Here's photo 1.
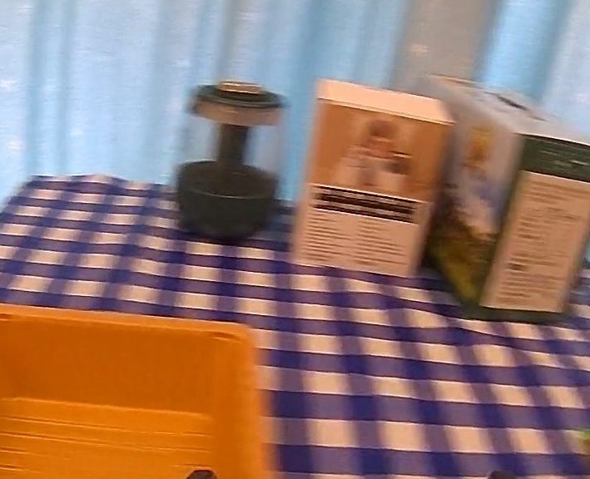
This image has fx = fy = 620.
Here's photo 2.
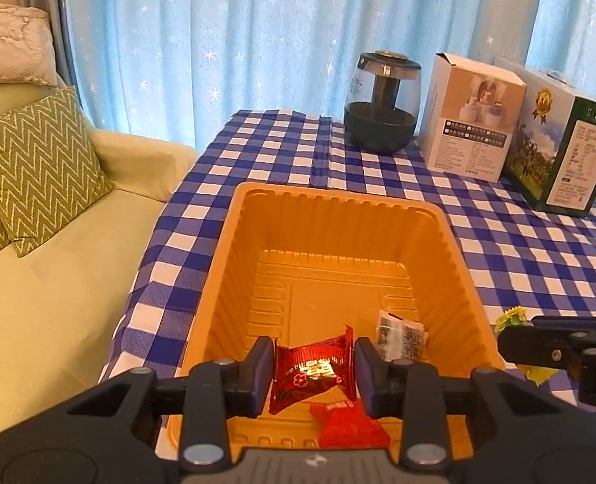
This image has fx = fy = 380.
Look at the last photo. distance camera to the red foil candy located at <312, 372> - 13.9 centimeters
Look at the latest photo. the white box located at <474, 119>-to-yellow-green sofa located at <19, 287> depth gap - 20.3 centimeters
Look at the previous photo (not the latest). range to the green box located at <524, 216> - 57.6 centimeters
